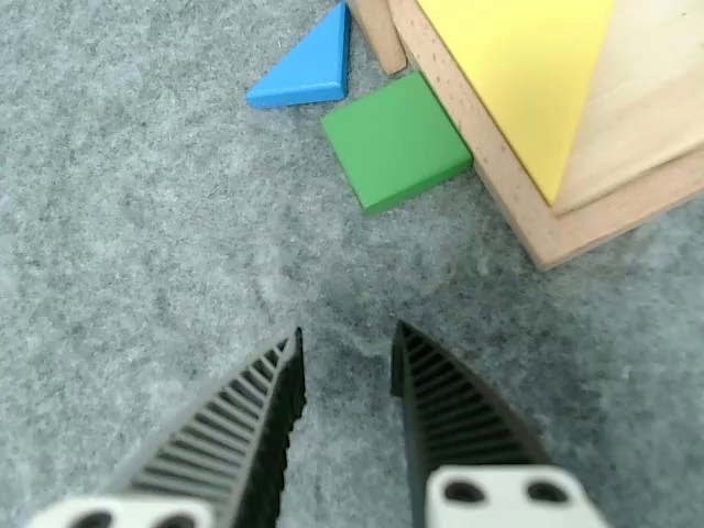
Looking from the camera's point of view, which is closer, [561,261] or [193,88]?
[561,261]

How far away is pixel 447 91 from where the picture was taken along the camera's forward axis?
14.5cm

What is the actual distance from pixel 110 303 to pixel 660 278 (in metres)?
0.162

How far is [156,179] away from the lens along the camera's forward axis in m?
0.172

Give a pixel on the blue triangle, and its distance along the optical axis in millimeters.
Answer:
(306,72), 162 millimeters

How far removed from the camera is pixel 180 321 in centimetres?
16.0

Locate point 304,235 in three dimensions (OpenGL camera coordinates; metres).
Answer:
(-0.012, 0.007, -0.159)

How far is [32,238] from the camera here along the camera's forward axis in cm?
17.9

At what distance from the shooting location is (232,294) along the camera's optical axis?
158mm

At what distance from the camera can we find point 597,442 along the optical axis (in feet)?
0.422

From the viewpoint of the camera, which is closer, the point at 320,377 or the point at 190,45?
the point at 320,377

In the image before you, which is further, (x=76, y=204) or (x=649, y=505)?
(x=76, y=204)

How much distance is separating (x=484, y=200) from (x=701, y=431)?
0.262 feet

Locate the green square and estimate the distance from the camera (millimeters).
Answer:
(396, 142), 151 millimeters

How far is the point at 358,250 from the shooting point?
150 mm

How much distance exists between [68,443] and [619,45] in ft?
0.661

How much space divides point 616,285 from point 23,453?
0.612ft

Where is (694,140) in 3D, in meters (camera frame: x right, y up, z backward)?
(0.091, 0.030, -0.129)

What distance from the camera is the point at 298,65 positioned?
164 mm
